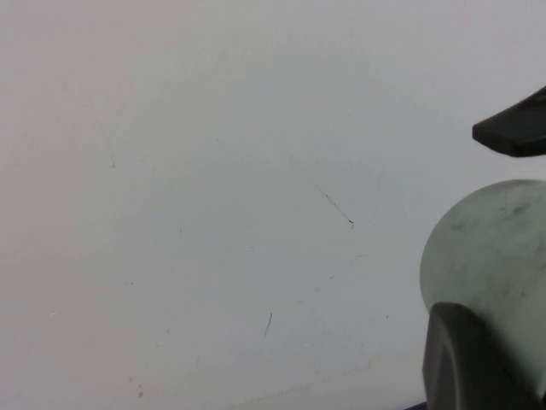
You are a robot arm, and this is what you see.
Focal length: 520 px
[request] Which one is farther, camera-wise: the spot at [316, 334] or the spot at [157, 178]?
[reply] the spot at [316, 334]
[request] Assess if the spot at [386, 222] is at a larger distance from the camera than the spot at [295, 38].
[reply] yep
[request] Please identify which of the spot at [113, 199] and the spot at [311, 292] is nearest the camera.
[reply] the spot at [113, 199]
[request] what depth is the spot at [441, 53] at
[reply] 527 millimeters
